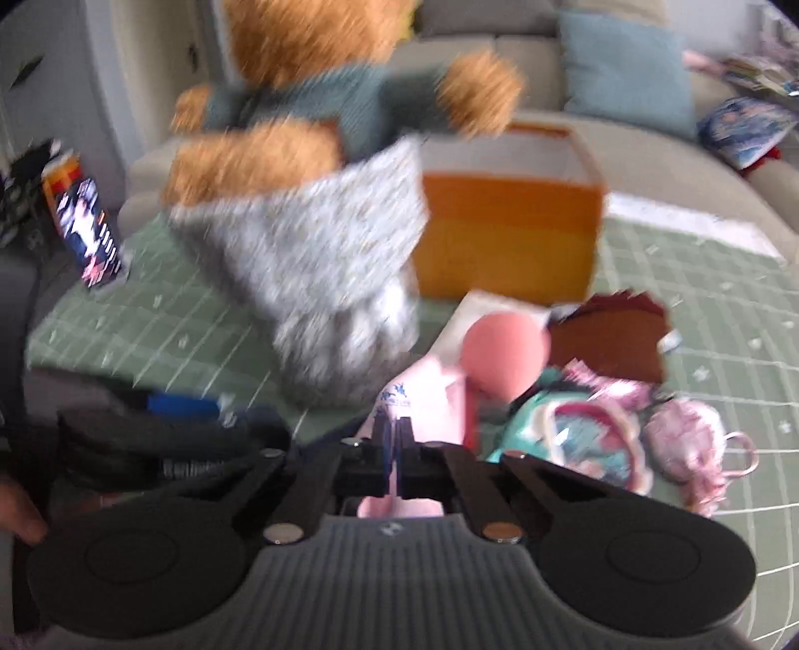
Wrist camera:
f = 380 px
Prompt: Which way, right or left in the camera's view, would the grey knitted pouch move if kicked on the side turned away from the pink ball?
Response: Right.

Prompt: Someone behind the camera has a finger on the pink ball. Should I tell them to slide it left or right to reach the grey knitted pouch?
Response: Left.

